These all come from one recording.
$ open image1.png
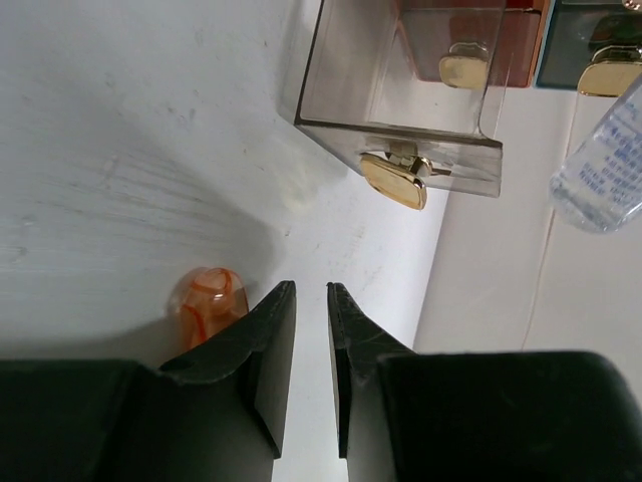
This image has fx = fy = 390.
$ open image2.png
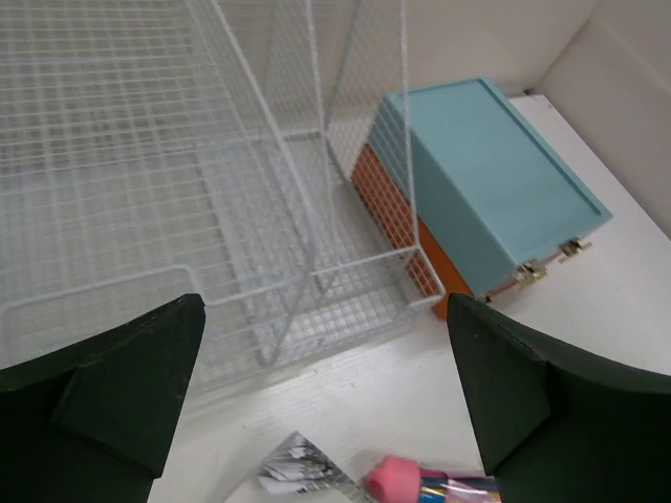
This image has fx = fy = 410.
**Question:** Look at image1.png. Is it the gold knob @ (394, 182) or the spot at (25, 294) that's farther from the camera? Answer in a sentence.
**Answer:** As for the gold knob @ (394, 182) and the spot at (25, 294), the farther away is the gold knob @ (394, 182).

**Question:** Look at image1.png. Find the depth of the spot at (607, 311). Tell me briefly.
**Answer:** The spot at (607, 311) sits 19.4 inches from the camera.

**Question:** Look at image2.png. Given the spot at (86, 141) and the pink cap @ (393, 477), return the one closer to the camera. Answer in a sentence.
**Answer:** Between the spot at (86, 141) and the pink cap @ (393, 477), the one that comes first in depth is the pink cap @ (393, 477).

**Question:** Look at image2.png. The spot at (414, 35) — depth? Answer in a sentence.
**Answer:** The range from the camera to the spot at (414, 35) is 22.5 inches.

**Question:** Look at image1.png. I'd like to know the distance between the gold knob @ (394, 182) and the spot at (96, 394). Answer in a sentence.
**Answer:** As the crow flies, the gold knob @ (394, 182) to the spot at (96, 394) is 5.3 inches.

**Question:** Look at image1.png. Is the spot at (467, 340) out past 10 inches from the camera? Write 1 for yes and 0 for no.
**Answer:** 1

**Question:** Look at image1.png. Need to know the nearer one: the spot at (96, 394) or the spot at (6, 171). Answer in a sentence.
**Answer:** Weighing the spot at (96, 394) against the spot at (6, 171) for camera distance, the nearer is the spot at (96, 394).

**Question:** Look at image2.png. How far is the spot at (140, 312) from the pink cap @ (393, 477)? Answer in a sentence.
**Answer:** From the spot at (140, 312) to the pink cap @ (393, 477) it is 11.5 inches.

